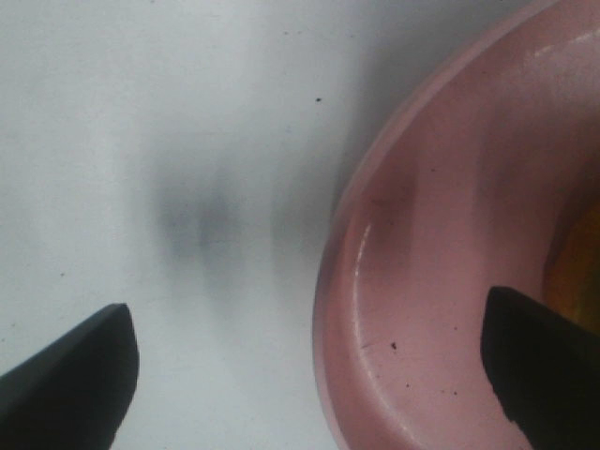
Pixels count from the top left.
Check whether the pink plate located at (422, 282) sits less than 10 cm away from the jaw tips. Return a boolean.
true
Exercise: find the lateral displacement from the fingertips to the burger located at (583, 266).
9.3 cm to the right
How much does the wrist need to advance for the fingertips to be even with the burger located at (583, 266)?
approx. 3.4 cm
